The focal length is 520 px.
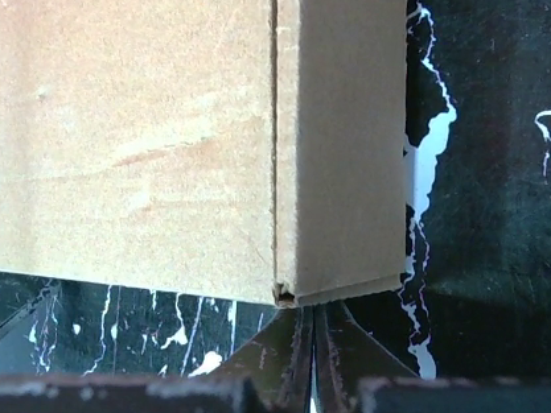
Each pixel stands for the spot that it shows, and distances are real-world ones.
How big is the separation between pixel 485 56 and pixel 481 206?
39mm

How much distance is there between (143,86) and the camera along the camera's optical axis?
126 mm

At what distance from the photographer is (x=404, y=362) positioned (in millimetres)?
134

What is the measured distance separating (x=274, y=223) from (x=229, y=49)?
0.04m

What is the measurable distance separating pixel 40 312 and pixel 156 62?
173 mm

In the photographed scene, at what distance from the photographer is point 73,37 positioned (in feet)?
0.47

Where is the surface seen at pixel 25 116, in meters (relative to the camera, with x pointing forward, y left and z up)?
(0.160, 0.074, 0.026)

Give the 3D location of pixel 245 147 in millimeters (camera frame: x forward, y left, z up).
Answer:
(105, 6, 12)

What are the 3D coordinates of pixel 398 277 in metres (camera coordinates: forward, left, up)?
(0.133, -0.032, -0.019)

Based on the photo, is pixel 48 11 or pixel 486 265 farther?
pixel 48 11

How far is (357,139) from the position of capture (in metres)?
0.11

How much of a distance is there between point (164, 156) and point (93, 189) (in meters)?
0.03

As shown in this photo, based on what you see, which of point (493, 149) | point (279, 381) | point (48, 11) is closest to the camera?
point (279, 381)

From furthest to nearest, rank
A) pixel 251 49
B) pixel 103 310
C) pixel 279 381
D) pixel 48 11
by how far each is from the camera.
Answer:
pixel 103 310, pixel 48 11, pixel 251 49, pixel 279 381

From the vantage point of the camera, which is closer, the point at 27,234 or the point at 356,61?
the point at 356,61

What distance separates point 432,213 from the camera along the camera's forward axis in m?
0.13

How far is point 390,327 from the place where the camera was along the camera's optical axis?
0.14 m

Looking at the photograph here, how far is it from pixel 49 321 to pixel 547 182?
8.56 inches

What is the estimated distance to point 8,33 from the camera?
16.7 centimetres

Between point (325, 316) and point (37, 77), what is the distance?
0.11m

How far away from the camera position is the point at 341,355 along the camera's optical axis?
0.09 meters

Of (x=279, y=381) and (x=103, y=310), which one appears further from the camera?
(x=103, y=310)

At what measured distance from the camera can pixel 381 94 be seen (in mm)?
123
